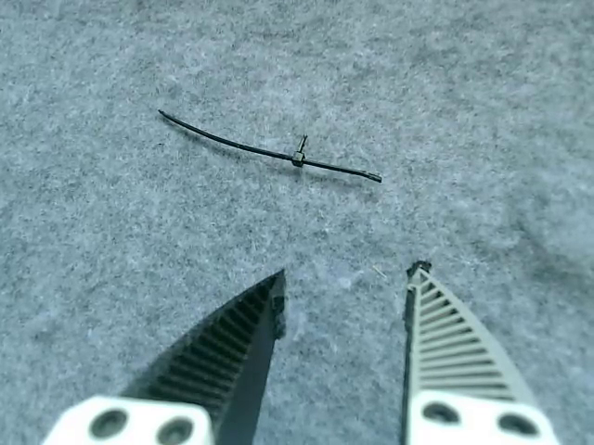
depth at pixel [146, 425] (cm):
7.3
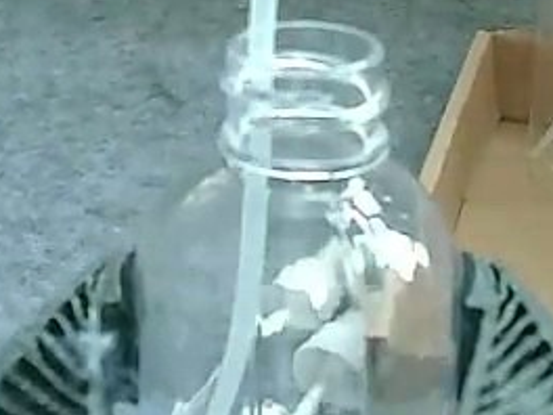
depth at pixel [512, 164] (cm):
34.8
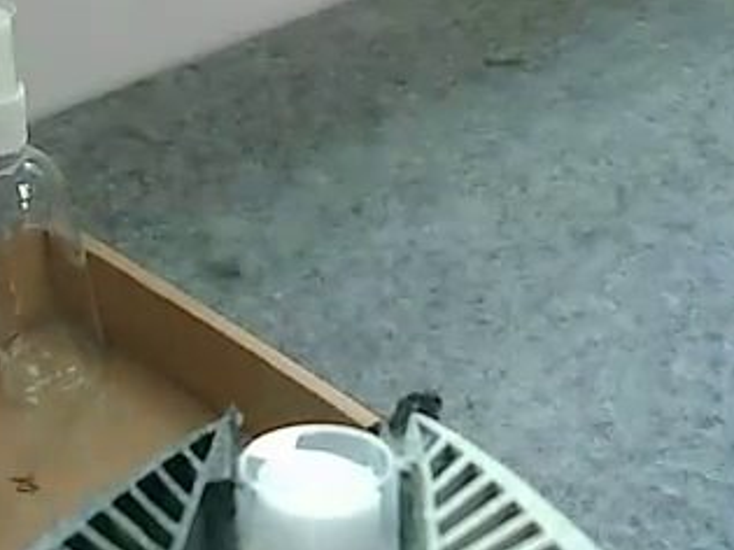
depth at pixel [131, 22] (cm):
49.6
